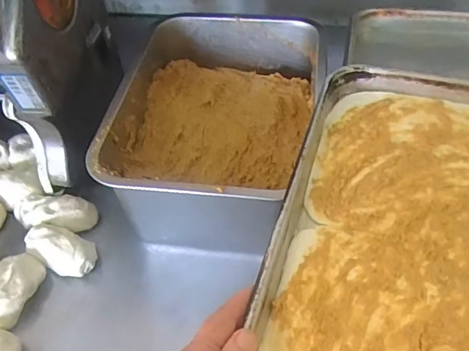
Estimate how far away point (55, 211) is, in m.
0.64
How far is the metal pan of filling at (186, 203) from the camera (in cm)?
65.6
